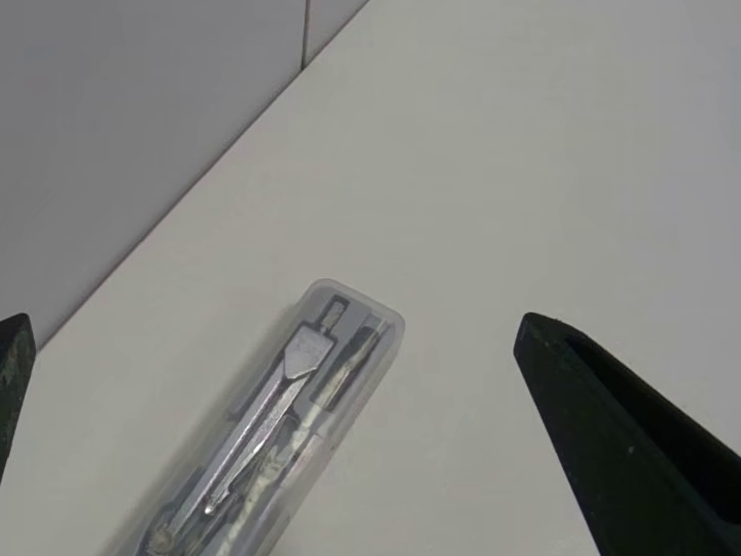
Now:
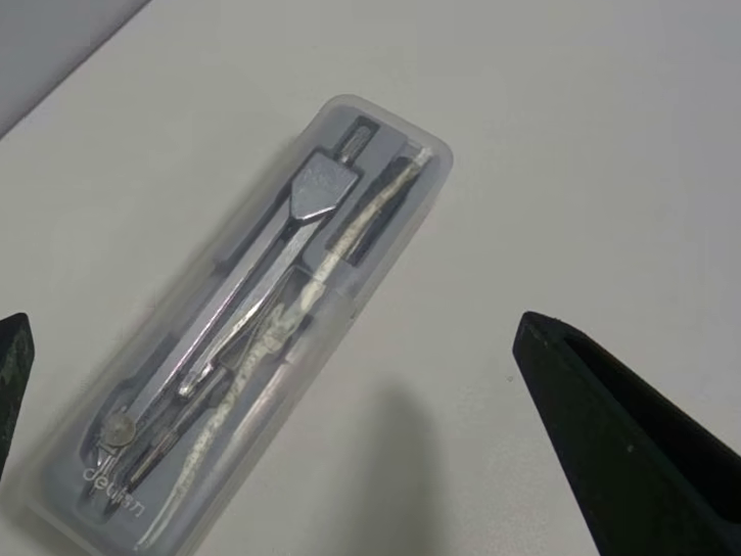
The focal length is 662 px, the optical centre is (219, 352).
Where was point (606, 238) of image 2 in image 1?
hidden
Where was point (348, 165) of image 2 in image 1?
[326, 334]
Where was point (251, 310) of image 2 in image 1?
[255, 449]
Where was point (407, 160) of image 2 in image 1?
[370, 330]
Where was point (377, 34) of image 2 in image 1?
[351, 219]
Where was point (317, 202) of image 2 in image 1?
[303, 364]
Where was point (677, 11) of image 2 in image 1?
[588, 187]
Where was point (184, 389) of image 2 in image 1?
[208, 509]
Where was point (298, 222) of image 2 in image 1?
[289, 380]
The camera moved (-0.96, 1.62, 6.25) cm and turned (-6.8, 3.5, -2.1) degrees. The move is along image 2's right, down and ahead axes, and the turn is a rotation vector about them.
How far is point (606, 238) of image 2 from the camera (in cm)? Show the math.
In image 1: hidden, so can't triangulate
Depth by eye: about 18.4 cm
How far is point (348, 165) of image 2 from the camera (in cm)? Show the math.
In image 1: (326, 334)
Lens distortion: small
With the camera's turn undone = (326, 334) rotated by (6.8, -3.5, 2.1) degrees = (288, 258)
Parallax in y = 258 - 165 = 93 px
Pixels from centre = 258 - 352 = -94 px
Depth = (focal length * move down - pixels from centre * move ahead) / parallax = (662 * 1.62 - (-94) * 6.25) / 93 = (1072.44 - (-587.5)) / 93 = 1659.94 / 93 = 17.8 cm
